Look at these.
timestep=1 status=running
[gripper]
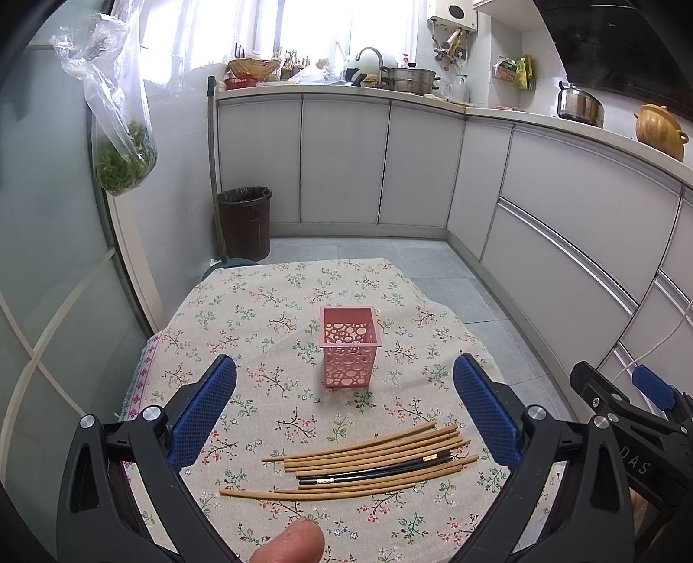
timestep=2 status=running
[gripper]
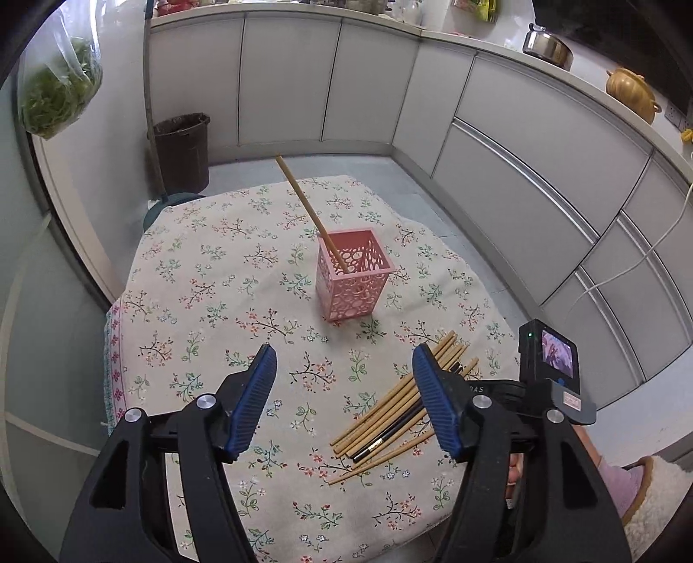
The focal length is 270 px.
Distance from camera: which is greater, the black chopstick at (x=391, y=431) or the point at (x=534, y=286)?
The point at (x=534, y=286)

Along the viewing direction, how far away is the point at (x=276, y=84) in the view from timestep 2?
Roughly 87.4 cm

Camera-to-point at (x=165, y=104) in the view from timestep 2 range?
Roughly 72.4 cm

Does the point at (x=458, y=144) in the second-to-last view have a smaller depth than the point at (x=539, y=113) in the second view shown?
No

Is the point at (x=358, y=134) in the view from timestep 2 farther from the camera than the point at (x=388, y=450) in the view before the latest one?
Yes

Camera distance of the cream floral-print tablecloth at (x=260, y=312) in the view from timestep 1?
Roughly 49.4 cm

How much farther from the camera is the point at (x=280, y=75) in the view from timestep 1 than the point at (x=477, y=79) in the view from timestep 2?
60.0 cm

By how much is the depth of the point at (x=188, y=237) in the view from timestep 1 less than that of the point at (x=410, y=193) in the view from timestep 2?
30.7 cm

